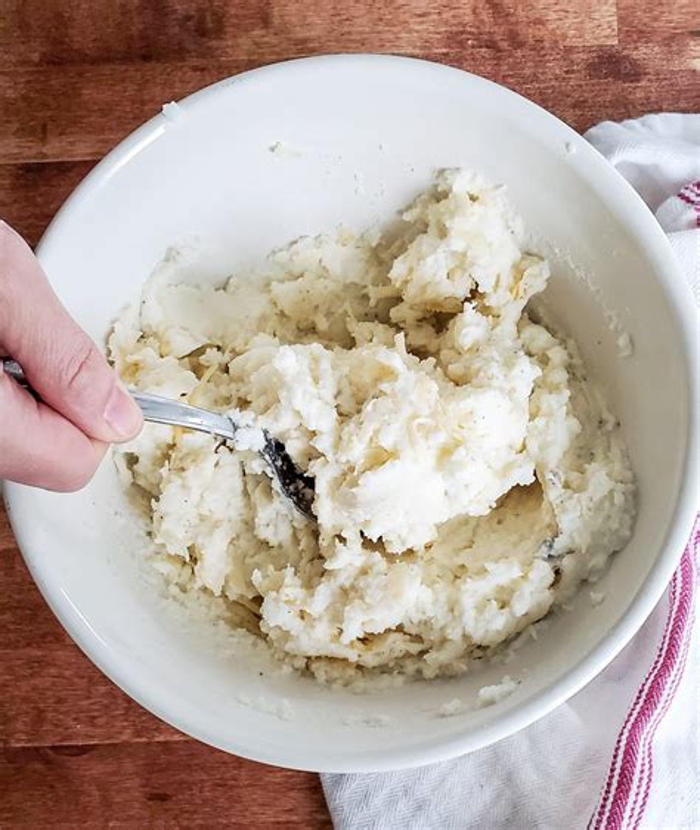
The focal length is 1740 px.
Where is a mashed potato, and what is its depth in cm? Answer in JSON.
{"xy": [381, 442], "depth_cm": 59.9}
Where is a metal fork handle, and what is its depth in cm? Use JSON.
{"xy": [183, 415], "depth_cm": 59.9}
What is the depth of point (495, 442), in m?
0.609
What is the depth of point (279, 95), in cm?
62.9
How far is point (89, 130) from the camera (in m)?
0.728
